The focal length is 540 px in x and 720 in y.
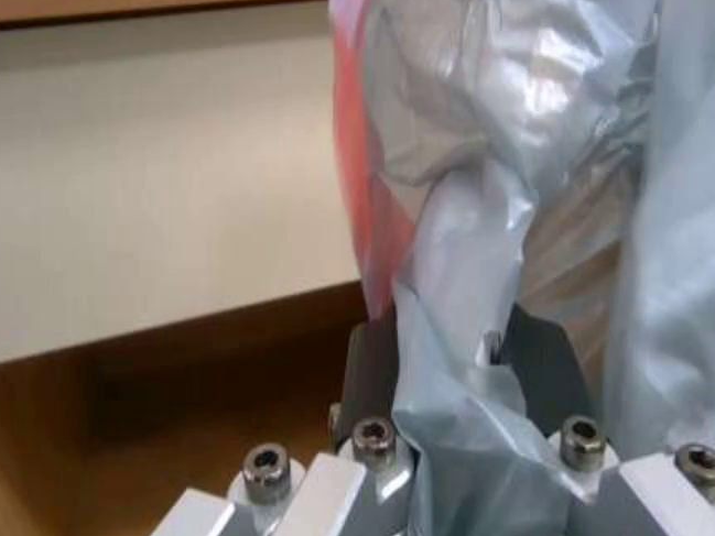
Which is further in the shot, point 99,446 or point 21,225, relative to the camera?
point 99,446

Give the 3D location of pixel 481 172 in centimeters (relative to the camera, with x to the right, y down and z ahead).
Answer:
(2.7, -1.5, 11.4)

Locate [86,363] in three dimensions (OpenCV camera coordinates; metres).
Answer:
(-0.317, 0.085, 0.651)

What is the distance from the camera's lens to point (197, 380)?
2.242 ft

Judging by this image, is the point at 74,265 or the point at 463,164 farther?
the point at 74,265

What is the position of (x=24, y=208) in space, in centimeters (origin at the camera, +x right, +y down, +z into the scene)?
(-19.1, -2.5, 32.5)

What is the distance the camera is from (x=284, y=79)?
33.3 cm

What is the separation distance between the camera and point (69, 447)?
0.556 m

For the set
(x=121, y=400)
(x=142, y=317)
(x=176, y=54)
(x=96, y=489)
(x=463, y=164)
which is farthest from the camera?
(x=121, y=400)

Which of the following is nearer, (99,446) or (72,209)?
(72,209)

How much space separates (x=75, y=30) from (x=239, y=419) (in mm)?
396

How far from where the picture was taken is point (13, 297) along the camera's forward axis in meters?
0.340

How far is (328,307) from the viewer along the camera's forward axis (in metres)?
0.755

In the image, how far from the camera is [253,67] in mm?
326

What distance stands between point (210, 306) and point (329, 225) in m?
0.090

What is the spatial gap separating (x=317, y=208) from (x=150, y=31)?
0.125 m

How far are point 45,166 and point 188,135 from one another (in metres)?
0.079

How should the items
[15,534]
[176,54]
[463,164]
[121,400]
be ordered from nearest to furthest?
[463,164] < [176,54] < [15,534] < [121,400]

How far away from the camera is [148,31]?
0.307 metres

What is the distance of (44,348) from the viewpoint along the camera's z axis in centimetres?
35.5

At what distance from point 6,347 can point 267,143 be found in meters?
0.189

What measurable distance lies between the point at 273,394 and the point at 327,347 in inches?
3.85

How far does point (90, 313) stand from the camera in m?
0.354
